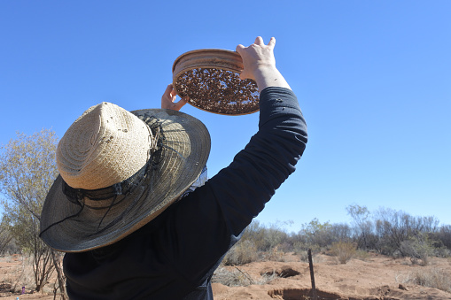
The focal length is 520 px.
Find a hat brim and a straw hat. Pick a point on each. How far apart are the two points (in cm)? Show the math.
Hat brim: pixel (140, 199), depth ≈ 117.7 cm
Straw hat: pixel (119, 173), depth ≈ 114.4 cm
Gap across the image ≈ 7.3 cm
Depth gap = 117.7 − 114.4 = 3.3 cm
Distance = √(gap across the image² + depth gap²) = √(7.3² + 3.3²) = 8.0 cm
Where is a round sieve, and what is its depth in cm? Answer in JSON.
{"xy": [214, 81], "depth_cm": 179.6}
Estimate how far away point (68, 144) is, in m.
1.229
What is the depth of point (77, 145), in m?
1.218
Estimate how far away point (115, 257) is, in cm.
112.0
